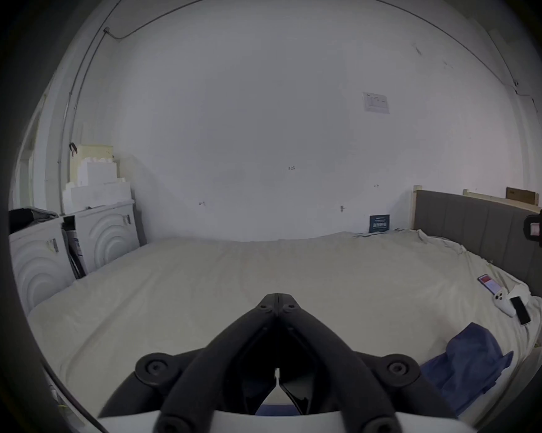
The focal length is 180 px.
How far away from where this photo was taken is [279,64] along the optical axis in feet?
3.168

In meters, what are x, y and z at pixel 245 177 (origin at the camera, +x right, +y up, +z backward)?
(-0.168, 0.258, -1.146)

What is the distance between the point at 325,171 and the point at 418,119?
0.977m

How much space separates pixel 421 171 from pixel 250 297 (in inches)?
58.70

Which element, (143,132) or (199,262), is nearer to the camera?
(199,262)

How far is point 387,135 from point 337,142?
0.422 metres

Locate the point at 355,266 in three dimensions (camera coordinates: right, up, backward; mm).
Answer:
(357, -212, -668)

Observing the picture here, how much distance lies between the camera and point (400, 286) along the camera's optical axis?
1.548 feet

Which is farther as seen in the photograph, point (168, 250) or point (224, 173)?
point (224, 173)

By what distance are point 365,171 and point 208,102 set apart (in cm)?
122.9

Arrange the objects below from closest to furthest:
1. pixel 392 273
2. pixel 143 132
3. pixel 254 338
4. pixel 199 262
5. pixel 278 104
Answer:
pixel 254 338, pixel 392 273, pixel 199 262, pixel 278 104, pixel 143 132

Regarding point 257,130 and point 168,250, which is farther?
point 257,130

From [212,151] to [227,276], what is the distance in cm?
86.4

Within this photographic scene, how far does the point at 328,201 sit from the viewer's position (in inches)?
44.69

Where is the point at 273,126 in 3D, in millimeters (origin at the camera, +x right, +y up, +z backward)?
(15, 596, -1069)

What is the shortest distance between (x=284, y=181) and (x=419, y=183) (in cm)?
108.7

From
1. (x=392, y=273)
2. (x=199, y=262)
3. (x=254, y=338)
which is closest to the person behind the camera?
(x=254, y=338)

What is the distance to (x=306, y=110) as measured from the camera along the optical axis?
103.0 cm

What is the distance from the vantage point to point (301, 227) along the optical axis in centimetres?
117.9

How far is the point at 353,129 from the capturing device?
3.377 feet

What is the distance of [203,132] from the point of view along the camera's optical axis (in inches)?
43.49

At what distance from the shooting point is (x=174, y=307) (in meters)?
0.459

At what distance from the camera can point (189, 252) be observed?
94.5cm
